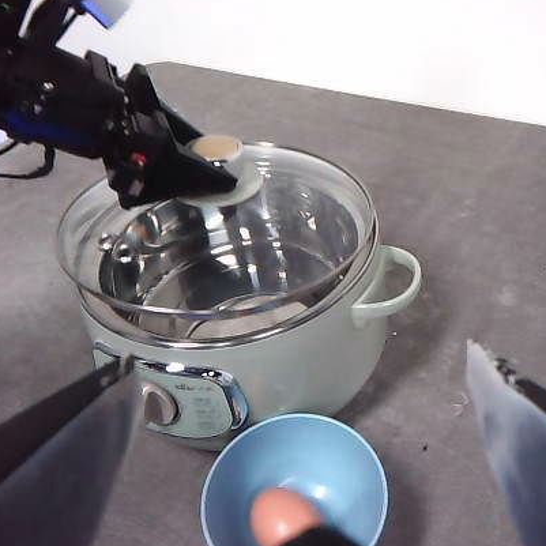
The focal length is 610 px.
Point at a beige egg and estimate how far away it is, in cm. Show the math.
Pixel: (283, 515)
Edges: (252, 533), (306, 499)
Size in the image = sqrt((306 - 252)^2 + (533 - 499)^2) = 64 px
Physical size ≈ 4.3 cm
Depth = focal length * physical size / size in the image = 610 * 4.3 / 64 = 41.0 cm
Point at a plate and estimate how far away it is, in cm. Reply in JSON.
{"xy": [226, 493], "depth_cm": 41.6}
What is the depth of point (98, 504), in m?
0.110
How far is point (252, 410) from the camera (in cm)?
42.5
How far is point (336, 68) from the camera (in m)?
0.928
